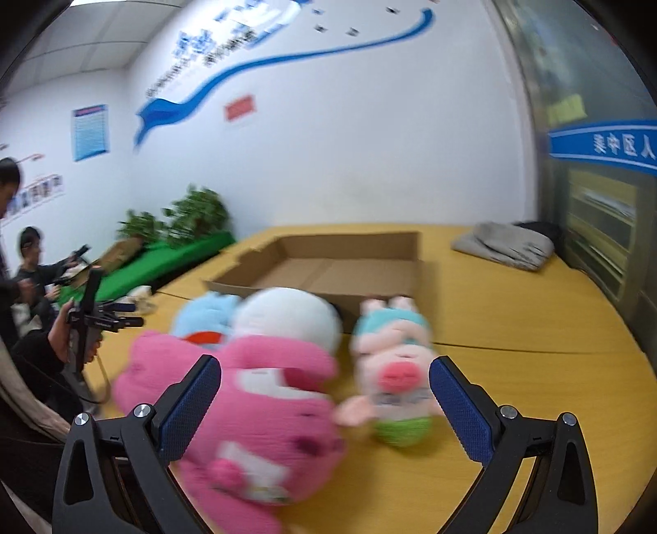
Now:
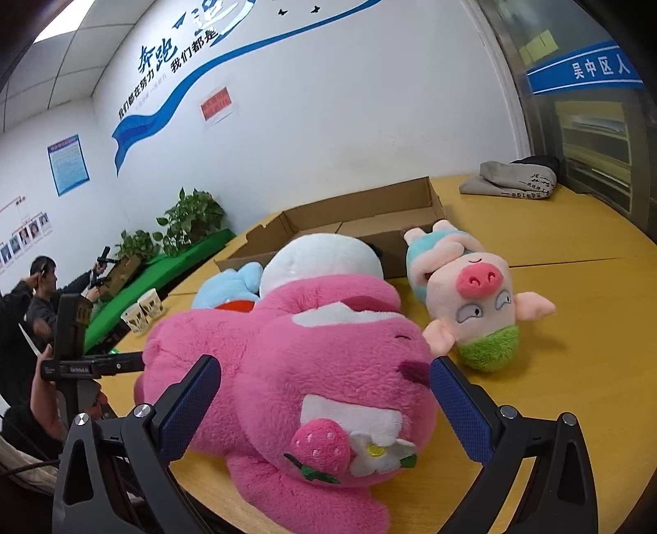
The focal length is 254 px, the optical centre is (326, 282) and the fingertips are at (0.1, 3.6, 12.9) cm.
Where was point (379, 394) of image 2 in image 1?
[273, 453]
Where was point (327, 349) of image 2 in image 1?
[249, 413]
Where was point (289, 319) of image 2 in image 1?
[235, 376]
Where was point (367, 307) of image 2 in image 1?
[294, 381]
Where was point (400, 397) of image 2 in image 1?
[287, 459]
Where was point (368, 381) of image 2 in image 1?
[269, 444]
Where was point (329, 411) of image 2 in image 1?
[239, 454]
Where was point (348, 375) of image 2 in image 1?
[257, 436]
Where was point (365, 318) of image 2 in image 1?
[284, 394]
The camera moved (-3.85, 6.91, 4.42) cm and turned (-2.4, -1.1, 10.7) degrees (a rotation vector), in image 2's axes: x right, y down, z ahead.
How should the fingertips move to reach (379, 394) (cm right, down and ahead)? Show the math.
Same point in image 1: (273, 453)
Lens distortion: too large to triangulate
Depth ≈ 12.0 cm
Right of the camera ≈ 2.8 cm
Down from the camera ≈ 5.7 cm
Offset = (right, down, depth) − fingertips = (2.8, 5.7, 12.0) − (0.1, 3.6, 12.9) = (2.7, 2.1, -0.9) cm
Would the fingertips close on that exact spot? maybe
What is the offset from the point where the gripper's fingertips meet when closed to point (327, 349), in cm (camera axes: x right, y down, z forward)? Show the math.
Same point in image 1: (249, 413)
Lens distortion: too large to triangulate
Depth ≈ 14.4 cm
Right of the camera = (x − centre x) × depth / focal length = (327 − 326) × 14.4 / 254 = 0.1 cm
Down from the camera = (y − centre y) × depth / focal length = (349 − 282) × 14.4 / 254 = 3.8 cm
Offset = (right, down, depth) − fingertips = (0.1, 3.8, 14.4) − (0.1, 3.6, 12.9) = (0.0, 0.2, 1.5) cm
Would the fingertips close on that exact spot? maybe
